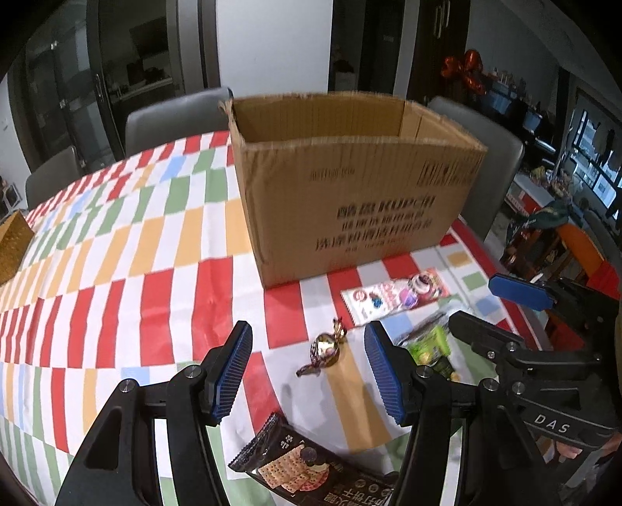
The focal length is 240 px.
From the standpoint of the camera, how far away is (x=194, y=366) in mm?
77

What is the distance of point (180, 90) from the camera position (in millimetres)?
1044

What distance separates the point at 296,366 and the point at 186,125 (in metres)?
0.713

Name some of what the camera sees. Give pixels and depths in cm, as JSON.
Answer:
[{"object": "checked tablecloth", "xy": [117, 253], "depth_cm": 26.4}]

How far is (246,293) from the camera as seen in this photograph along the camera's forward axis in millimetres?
237

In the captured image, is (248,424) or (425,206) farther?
(425,206)

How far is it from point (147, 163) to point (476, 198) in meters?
0.886

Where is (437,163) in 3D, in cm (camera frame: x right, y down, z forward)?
(10.7, -8.4, 16.4)

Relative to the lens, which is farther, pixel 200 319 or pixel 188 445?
pixel 200 319

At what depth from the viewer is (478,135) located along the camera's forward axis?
48.9 centimetres

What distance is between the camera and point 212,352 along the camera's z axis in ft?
0.292

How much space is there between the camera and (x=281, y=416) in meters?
0.163

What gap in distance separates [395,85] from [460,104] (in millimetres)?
2070

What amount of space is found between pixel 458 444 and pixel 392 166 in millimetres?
249

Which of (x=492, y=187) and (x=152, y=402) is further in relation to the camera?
(x=492, y=187)

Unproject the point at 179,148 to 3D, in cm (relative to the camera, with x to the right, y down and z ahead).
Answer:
(-31.2, -28.3, 46.8)

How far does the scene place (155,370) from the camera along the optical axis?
0.585 feet

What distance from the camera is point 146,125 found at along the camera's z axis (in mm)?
513
